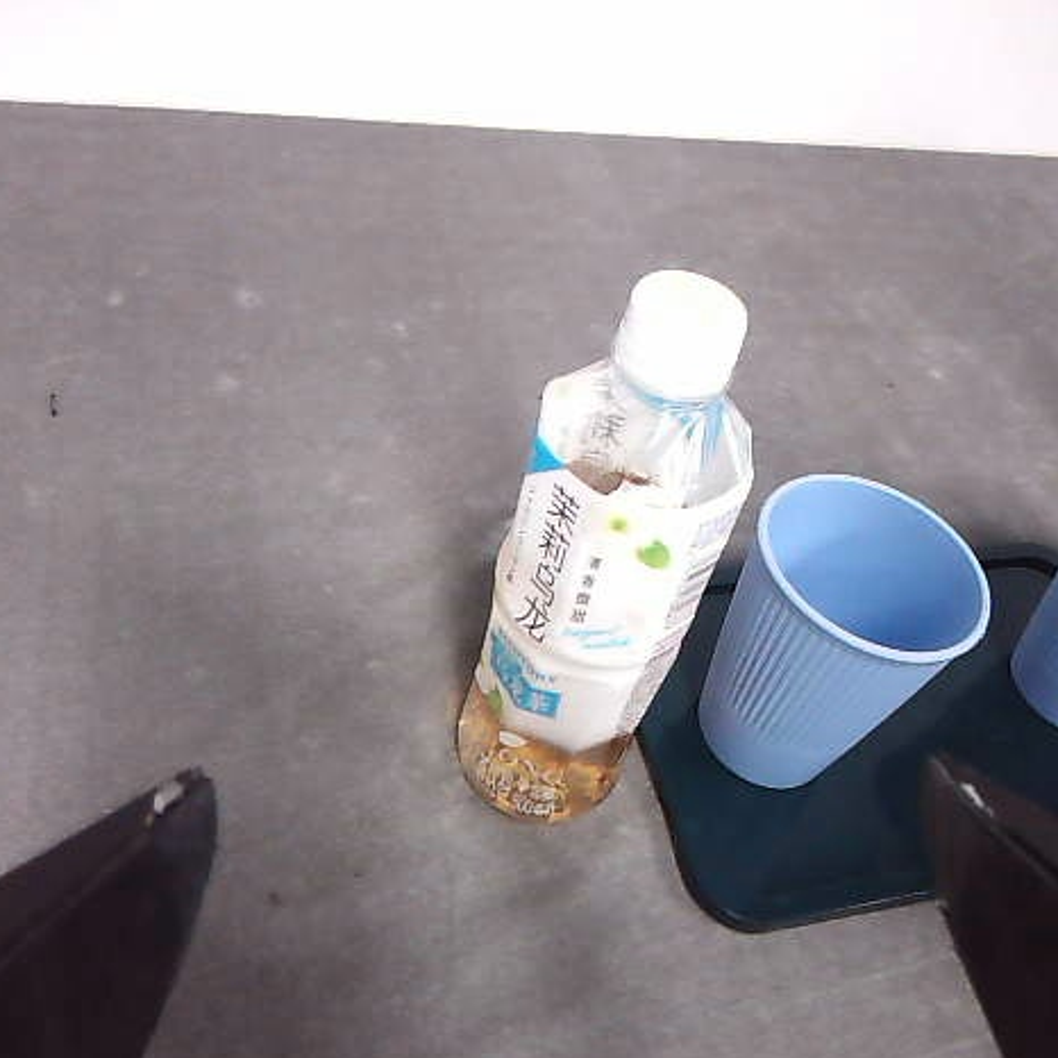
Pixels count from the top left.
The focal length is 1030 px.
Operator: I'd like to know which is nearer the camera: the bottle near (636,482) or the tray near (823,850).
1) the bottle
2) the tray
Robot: 1
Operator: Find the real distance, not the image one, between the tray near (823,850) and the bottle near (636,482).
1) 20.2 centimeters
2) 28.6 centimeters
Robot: 1
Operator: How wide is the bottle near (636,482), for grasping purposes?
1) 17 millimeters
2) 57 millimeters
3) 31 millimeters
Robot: 2
